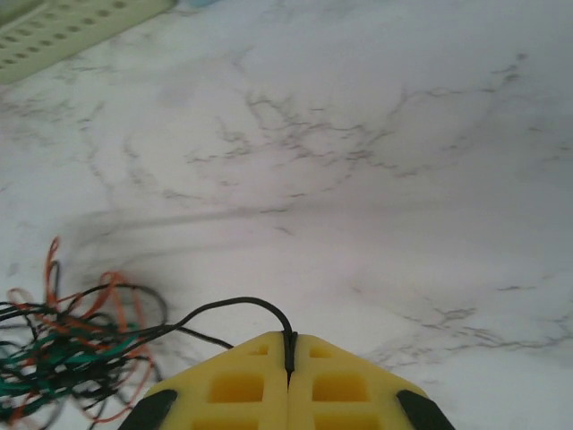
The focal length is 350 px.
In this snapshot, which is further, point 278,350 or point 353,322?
point 353,322

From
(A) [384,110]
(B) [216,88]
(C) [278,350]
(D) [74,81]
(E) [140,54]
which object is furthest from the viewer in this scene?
(D) [74,81]

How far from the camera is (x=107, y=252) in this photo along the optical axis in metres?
0.25

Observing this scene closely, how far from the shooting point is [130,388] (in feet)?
0.78

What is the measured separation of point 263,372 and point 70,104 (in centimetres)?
29.6

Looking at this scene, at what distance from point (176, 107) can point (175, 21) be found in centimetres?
6.3

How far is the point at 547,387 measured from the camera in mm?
153

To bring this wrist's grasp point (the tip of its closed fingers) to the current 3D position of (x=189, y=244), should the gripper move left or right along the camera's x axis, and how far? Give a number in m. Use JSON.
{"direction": "left", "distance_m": 0.063}

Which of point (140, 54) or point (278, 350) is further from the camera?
point (140, 54)

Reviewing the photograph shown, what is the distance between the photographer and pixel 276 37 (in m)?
0.22

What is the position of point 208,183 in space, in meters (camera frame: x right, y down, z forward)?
(-0.050, -0.022, 0.226)

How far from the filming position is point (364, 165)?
0.19 m

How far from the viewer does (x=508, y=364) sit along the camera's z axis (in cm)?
15.9

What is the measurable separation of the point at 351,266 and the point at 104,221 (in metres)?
0.18

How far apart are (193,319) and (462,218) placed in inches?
6.52

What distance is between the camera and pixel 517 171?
163 millimetres

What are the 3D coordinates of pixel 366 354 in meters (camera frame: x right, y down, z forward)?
(0.041, 0.070, 0.182)

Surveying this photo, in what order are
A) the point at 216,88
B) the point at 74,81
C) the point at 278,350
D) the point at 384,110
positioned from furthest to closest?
1. the point at 74,81
2. the point at 216,88
3. the point at 384,110
4. the point at 278,350

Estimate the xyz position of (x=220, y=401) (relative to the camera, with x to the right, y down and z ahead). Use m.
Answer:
(-0.013, 0.037, 0.070)

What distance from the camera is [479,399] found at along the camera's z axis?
16.2 cm

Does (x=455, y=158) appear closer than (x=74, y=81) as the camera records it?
Yes

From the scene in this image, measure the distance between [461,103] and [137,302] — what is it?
23.0 centimetres

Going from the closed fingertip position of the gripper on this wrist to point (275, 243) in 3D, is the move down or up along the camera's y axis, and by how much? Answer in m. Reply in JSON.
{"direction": "up", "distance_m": 0.021}

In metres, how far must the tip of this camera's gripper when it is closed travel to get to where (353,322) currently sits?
0.10

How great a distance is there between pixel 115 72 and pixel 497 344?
0.30 m

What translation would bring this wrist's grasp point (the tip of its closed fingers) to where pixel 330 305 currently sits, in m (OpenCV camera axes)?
(0.023, 0.012, 0.098)

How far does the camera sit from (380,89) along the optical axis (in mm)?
190
